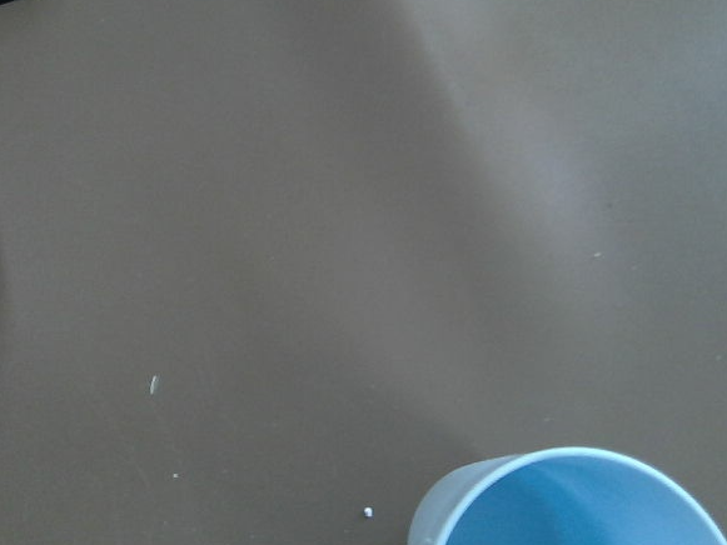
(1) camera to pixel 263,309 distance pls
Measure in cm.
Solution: Around 24.1 centimetres
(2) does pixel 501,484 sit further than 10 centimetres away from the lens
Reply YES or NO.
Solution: YES
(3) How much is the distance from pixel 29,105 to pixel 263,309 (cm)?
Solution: Around 14.7 centimetres
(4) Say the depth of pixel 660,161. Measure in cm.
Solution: Around 25.1 centimetres
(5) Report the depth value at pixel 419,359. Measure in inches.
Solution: Around 9.2 inches
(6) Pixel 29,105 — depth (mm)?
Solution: Around 268 millimetres
